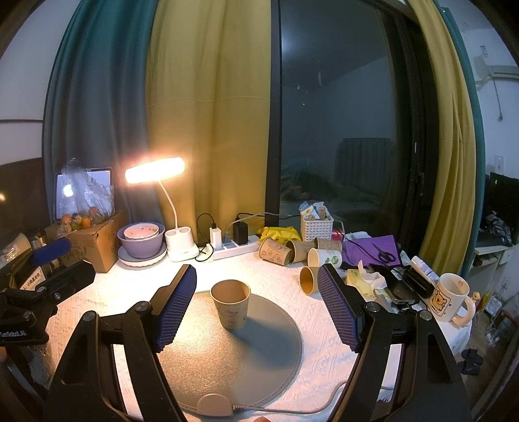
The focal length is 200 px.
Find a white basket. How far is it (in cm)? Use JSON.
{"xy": [312, 229], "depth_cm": 62.7}
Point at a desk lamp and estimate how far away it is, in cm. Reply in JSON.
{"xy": [182, 248], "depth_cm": 62.9}
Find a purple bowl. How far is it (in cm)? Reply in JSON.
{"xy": [139, 248], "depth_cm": 52.2}
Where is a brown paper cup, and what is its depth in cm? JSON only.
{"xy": [231, 295], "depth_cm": 37.4}
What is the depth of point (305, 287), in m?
0.467
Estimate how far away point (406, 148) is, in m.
0.857
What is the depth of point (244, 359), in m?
0.273
